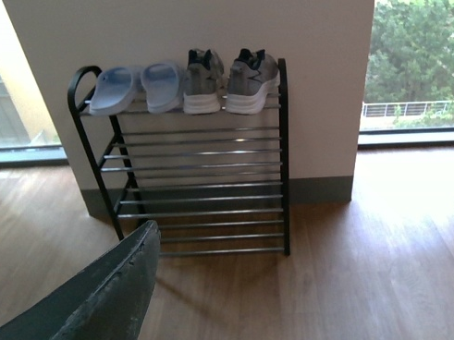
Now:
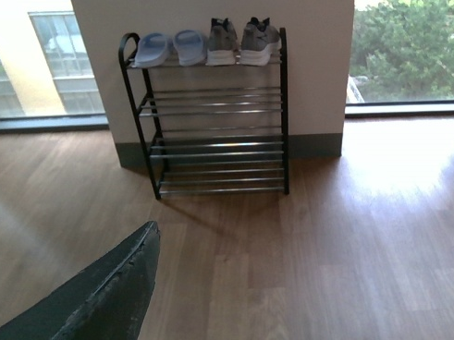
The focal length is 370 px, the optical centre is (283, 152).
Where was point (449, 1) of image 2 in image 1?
[450, 0]
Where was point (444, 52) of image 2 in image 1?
[444, 51]
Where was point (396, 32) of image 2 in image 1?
[396, 32]
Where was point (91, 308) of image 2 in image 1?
on the gripper
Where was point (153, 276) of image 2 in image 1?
on the gripper
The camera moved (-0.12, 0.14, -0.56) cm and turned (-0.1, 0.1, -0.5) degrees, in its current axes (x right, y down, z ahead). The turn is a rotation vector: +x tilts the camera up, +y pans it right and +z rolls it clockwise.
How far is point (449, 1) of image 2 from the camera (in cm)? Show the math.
In image 1: (450, 0)
Lens distortion: small
With the camera's turn undone = (450, 0) rotated by (0.1, -0.1, 0.5) degrees = (451, 1)
Parallax in x = 451 - 449 = 2 px, too small to triangulate
Depth by eye ≈ 159.0 cm
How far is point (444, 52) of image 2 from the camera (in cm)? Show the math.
In image 1: (444, 51)
Lens distortion: small
With the camera's turn undone = (444, 51) rotated by (0.1, -0.1, 0.5) degrees = (444, 52)
Parallax in x = 444 - 444 = 0 px, too small to triangulate
Depth by eye ≈ 170.8 cm
